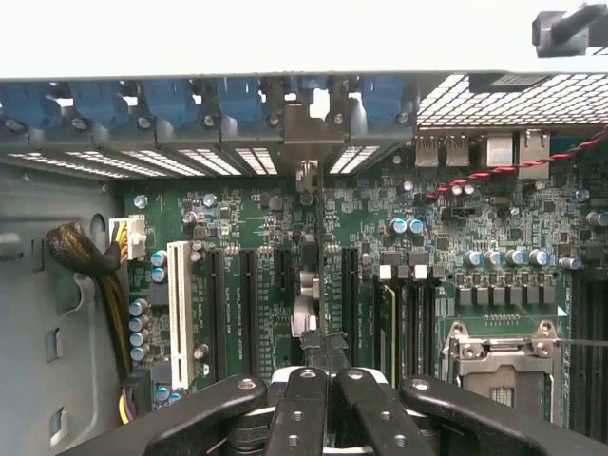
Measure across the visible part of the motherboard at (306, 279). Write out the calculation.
Physical size ≈ 28.6 cm
Opposite edges: (128, 271), (592, 292)
Size in the image = √((592 - 128)² + (292 - 271)²) = 464 px
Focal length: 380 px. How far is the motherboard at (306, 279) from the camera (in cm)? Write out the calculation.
Distance from the camera = focal length × physical size / size in the image = 380 × 28.6 / 464 = 23.4 cm
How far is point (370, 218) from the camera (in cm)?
22.8
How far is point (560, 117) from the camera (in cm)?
17.7
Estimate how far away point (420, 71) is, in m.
0.08
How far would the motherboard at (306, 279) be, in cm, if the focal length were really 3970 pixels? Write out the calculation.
Distance from the camera = focal length × physical size / size in the image = 3970 × 28.6 / 464 = 244.7 cm
